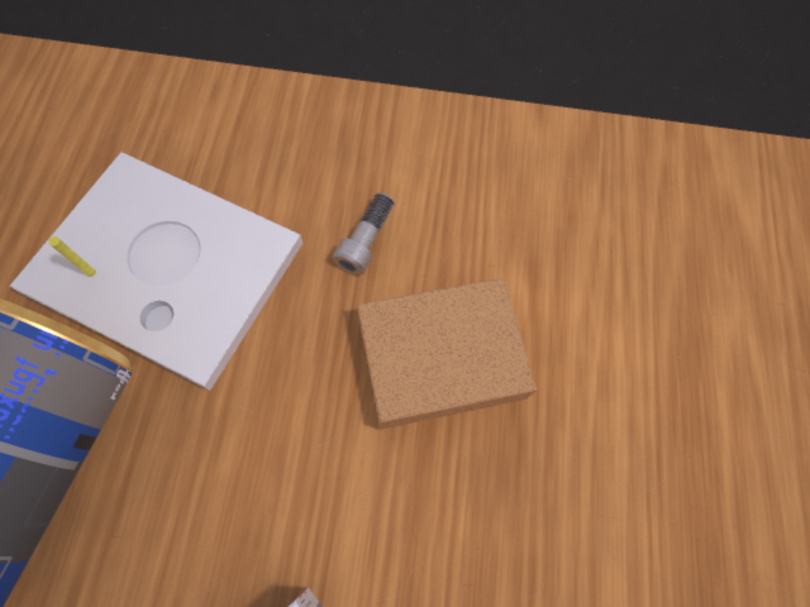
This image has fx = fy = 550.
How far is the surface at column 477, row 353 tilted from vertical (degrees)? about 90°
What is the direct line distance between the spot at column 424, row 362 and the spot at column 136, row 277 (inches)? about 5.8 inches
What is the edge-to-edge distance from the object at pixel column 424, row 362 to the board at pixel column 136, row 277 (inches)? about 1.8 inches
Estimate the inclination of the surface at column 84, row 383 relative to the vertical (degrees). about 22°
